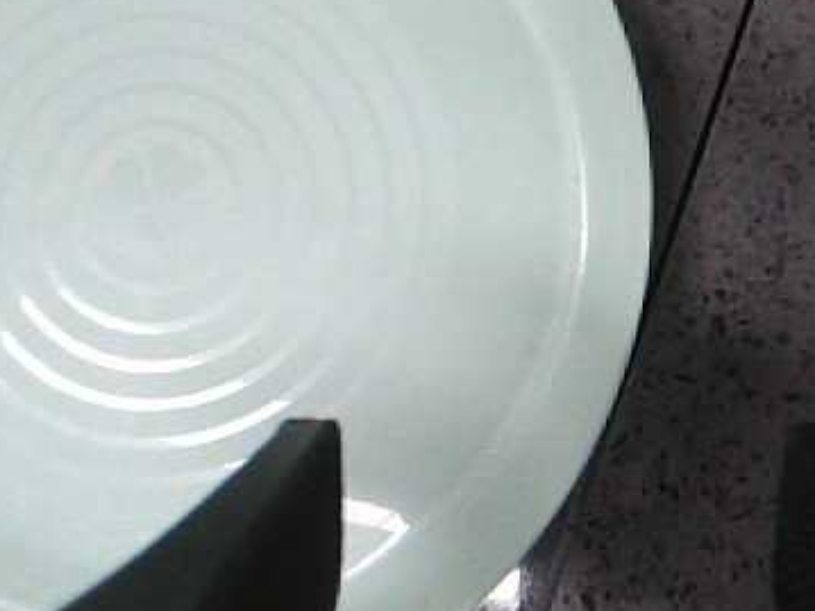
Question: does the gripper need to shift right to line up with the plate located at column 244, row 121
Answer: No

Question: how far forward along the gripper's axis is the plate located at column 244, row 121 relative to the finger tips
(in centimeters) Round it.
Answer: 11 centimeters forward.

